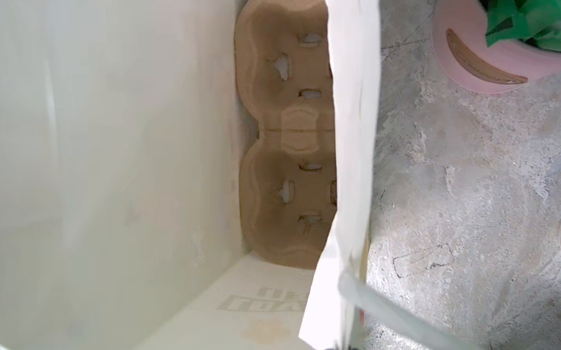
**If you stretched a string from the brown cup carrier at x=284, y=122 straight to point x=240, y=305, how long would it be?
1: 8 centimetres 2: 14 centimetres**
2: 14 centimetres

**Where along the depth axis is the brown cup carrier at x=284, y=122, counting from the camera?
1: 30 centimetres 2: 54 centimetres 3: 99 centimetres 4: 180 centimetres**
1: 30 centimetres

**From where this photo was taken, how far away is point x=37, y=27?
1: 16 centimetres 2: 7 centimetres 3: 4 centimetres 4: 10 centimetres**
1: 16 centimetres

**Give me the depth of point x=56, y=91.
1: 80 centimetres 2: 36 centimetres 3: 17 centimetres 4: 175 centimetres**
3: 17 centimetres

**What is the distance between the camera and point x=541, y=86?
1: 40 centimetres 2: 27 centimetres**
2: 27 centimetres

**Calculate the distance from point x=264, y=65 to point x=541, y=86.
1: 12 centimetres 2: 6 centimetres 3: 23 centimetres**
3: 23 centimetres

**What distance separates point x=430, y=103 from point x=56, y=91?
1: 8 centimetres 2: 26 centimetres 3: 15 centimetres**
2: 26 centimetres

